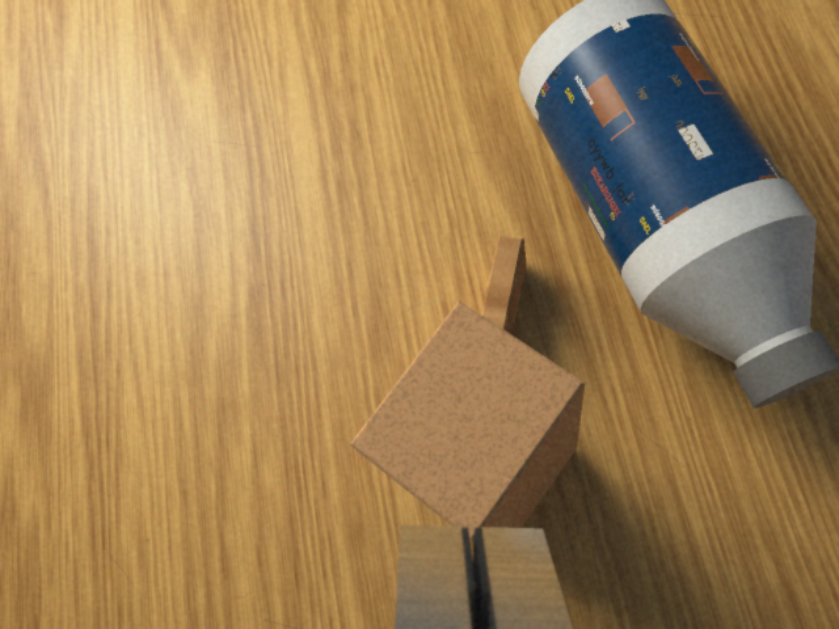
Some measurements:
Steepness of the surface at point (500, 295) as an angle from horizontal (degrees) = 0
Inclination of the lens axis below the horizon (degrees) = 68
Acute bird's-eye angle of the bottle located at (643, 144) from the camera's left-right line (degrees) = 69
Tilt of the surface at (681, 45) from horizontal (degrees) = 36
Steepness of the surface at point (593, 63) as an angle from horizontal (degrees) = 24
